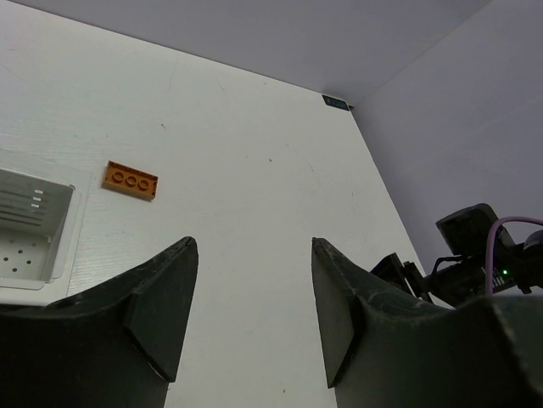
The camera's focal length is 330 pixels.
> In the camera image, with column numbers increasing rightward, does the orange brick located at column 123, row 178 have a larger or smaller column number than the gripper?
Smaller
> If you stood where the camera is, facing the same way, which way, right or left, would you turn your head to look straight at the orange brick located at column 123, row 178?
Left
